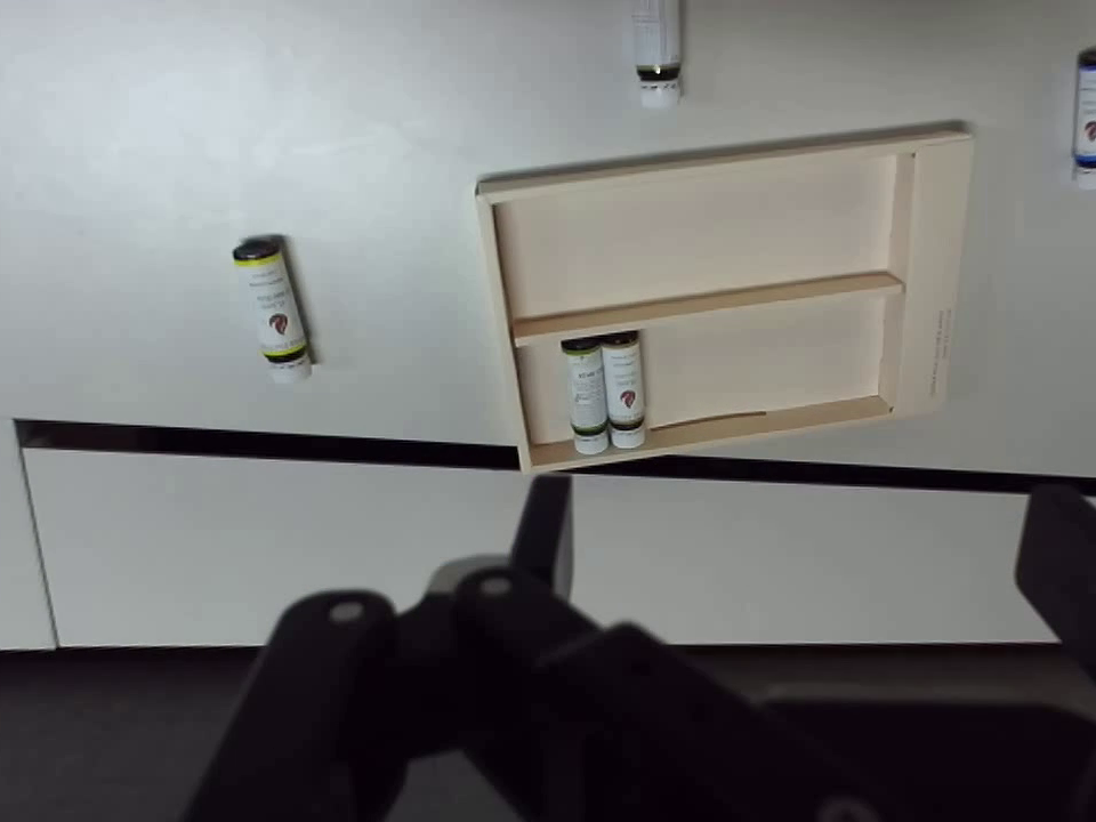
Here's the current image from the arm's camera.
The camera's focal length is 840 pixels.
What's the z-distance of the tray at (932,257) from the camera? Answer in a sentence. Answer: Looking through the camera, the tray at (932,257) is about 51.9 centimeters away.
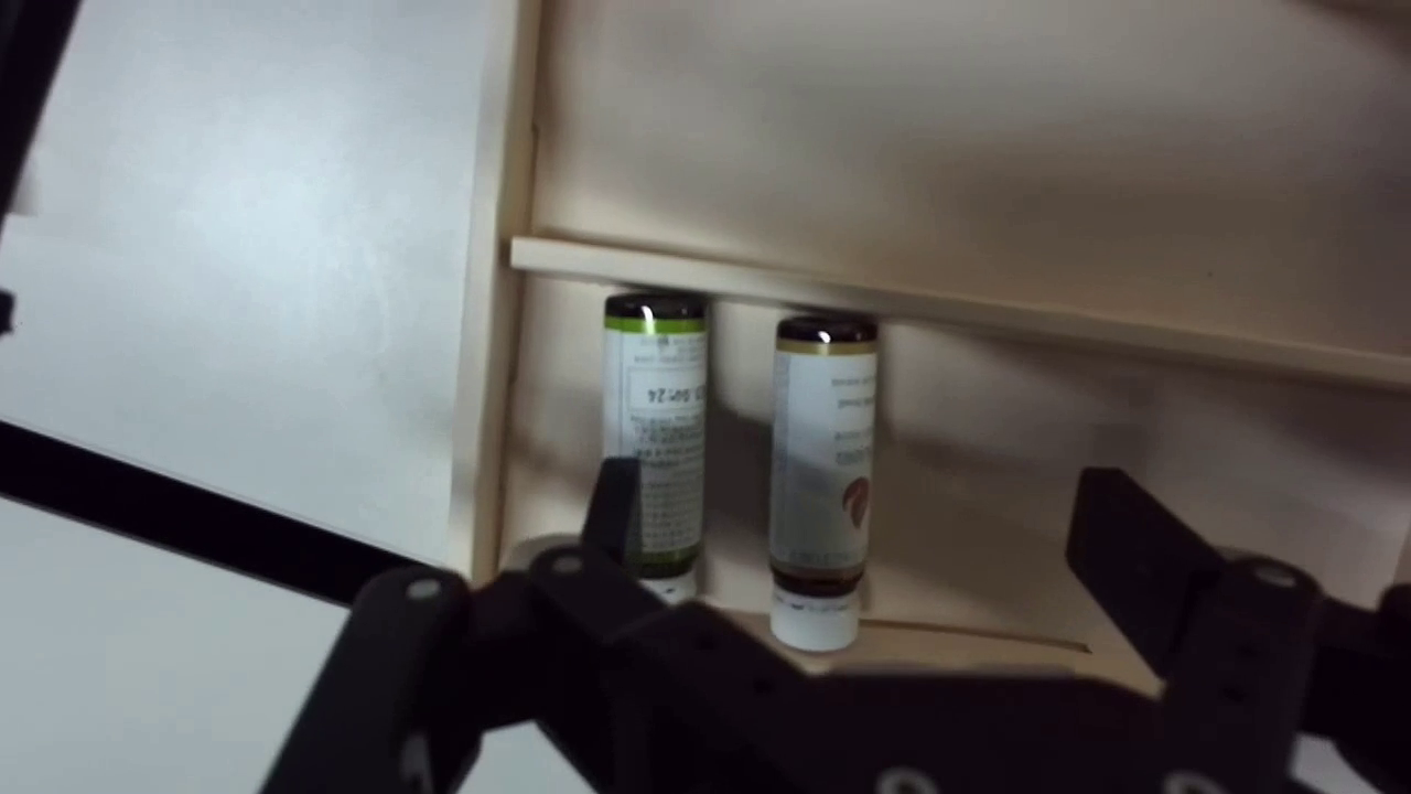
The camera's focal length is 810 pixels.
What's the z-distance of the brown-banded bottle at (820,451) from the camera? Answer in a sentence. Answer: Looking through the camera, the brown-banded bottle at (820,451) is about 18.5 centimeters away.
